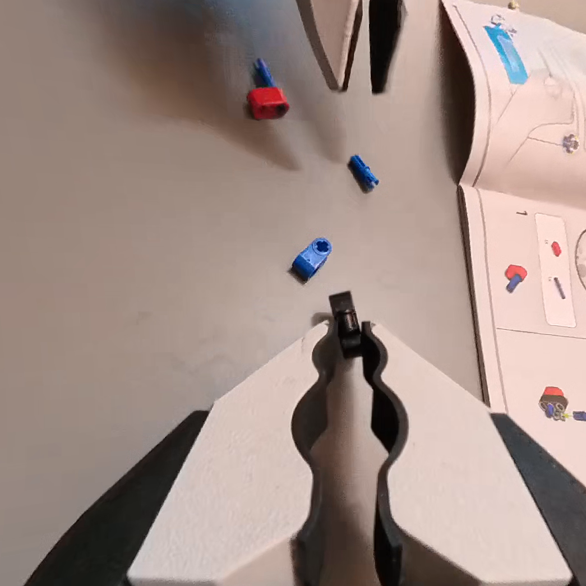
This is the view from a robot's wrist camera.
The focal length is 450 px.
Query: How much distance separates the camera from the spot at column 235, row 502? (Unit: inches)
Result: 2.8
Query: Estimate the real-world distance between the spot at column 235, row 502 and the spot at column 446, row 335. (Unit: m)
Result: 0.127
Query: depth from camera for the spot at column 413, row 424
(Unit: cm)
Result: 8.5
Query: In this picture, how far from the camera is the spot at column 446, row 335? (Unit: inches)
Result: 6.9
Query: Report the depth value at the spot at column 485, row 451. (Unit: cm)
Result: 7.7
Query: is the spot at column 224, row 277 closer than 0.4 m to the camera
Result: Yes.
